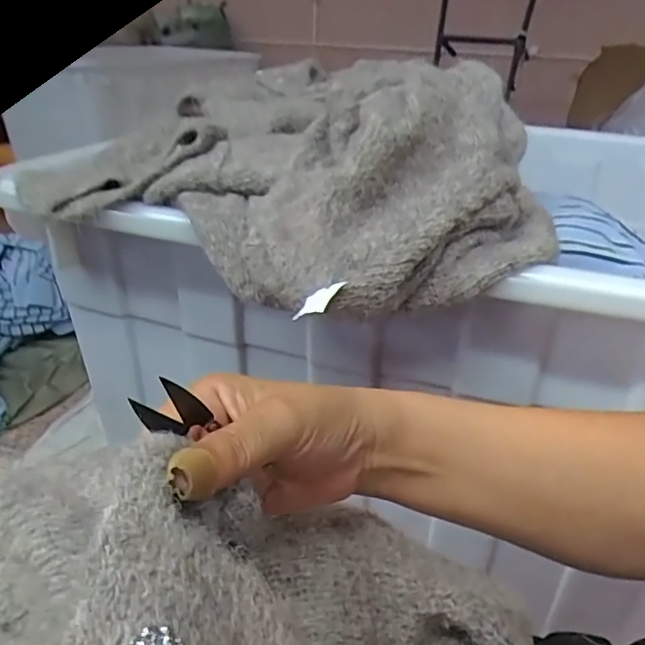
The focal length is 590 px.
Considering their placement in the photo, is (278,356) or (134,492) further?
(278,356)

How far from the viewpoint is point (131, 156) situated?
26.24 inches

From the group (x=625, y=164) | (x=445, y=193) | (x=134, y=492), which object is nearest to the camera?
(x=134, y=492)

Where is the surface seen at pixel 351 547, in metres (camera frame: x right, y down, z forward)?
(0.016, 0.121, 0.315)

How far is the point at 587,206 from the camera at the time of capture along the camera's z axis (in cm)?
82.6

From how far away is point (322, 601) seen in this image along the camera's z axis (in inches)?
10.98

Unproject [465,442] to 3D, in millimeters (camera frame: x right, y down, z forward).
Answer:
(72, 61, 295)

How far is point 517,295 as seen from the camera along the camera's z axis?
448mm

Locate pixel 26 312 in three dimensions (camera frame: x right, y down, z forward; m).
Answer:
(-0.846, -0.029, 1.679)

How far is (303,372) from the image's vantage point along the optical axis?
60.4cm

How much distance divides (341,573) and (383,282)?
0.19m

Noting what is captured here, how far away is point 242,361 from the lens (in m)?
0.62

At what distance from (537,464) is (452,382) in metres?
0.25

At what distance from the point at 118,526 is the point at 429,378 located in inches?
16.31

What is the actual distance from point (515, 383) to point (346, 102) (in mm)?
283

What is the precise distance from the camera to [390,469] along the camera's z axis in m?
0.29

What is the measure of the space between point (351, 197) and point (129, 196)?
0.743 ft

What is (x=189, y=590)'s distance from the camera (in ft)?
0.57

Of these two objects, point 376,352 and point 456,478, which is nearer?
point 456,478

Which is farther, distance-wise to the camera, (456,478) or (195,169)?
(195,169)

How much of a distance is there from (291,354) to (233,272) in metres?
0.15

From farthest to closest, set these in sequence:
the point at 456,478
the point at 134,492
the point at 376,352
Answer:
the point at 376,352, the point at 456,478, the point at 134,492

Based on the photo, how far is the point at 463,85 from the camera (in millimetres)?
468
